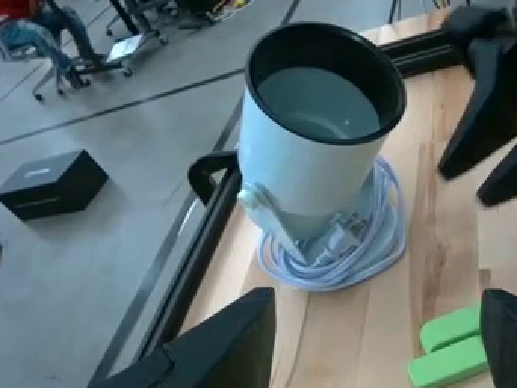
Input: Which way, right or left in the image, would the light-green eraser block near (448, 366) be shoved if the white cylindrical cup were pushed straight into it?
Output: right
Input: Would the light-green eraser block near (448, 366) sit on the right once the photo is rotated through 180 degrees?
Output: no
